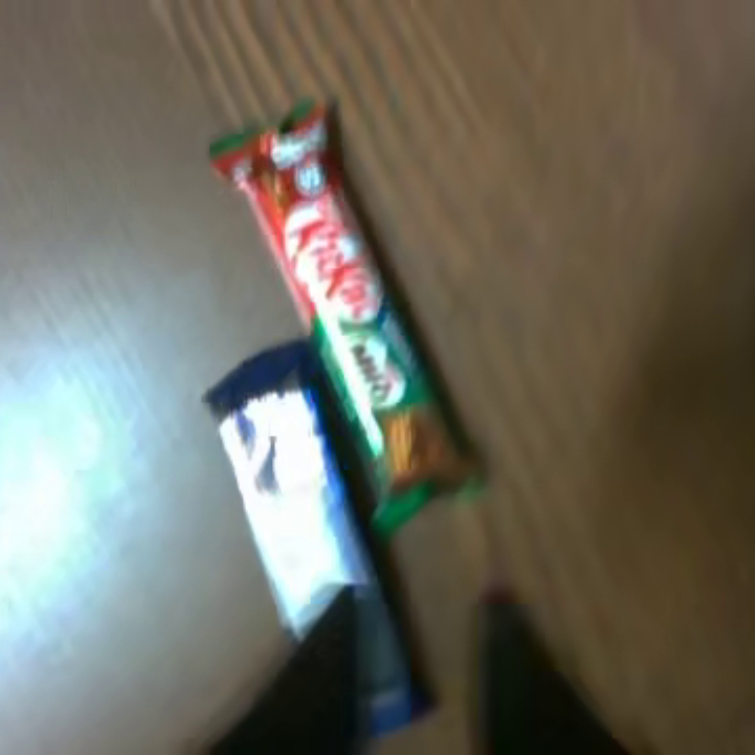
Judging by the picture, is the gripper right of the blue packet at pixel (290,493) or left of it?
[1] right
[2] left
[1] right
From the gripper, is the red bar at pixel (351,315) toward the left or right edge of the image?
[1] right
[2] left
[2] left
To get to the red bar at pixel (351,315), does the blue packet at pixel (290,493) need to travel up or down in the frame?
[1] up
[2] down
[1] up
